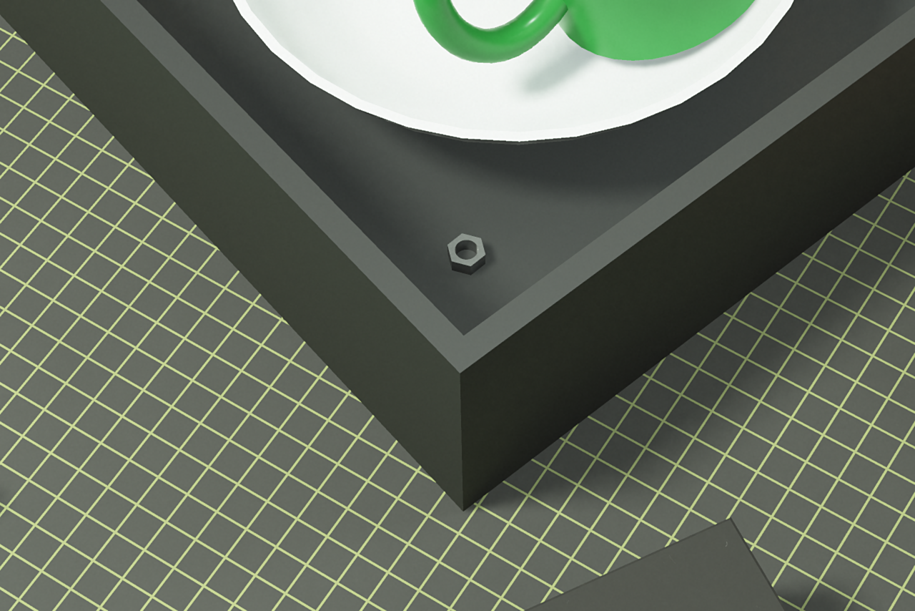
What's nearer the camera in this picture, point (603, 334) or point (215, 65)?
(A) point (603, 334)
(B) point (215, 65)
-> (A)
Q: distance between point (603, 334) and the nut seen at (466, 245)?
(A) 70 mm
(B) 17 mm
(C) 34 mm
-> (A)
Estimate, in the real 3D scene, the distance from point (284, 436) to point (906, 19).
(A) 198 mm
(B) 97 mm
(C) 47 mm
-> (A)
